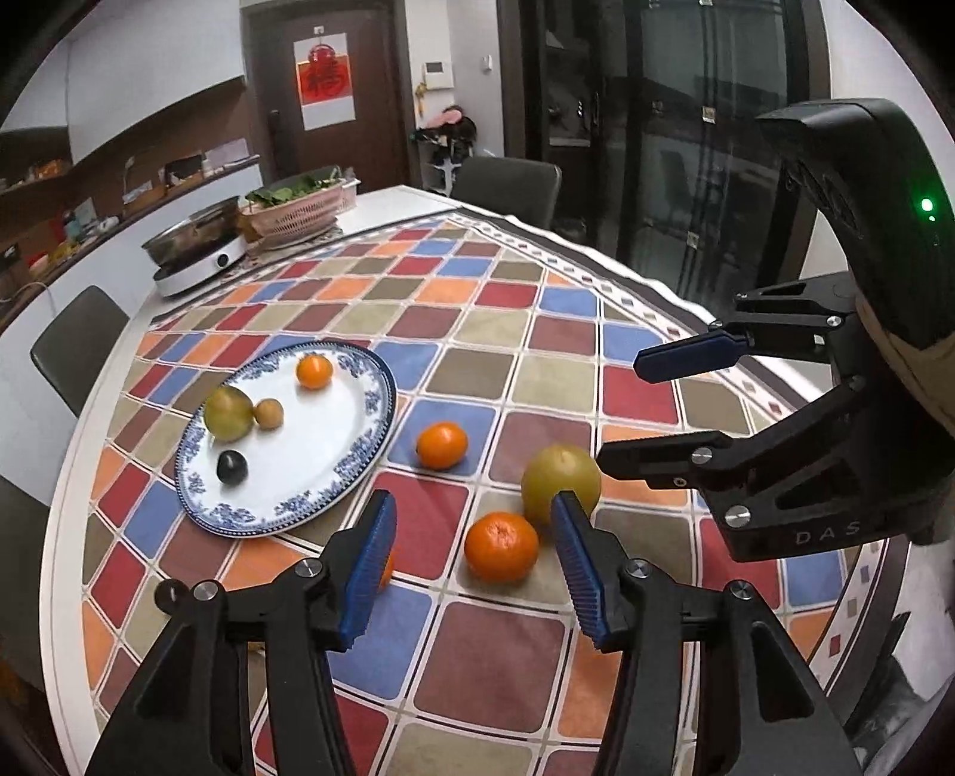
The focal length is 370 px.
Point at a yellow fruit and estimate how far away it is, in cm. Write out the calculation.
Position in the image: (561, 467)
Endpoints: (521, 487), (601, 478)
Apparent size = sqrt((601 - 521)**2 + (487 - 478)**2) = 81 px
Real size ~ 4.6 cm
Depth = focal length * real size / apparent size = 370 * 4.6 / 81 = 21.0 cm
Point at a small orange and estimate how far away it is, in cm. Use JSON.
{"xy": [502, 545], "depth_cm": 17.7}
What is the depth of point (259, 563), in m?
0.200
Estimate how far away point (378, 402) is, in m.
0.288
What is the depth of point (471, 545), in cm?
18.3
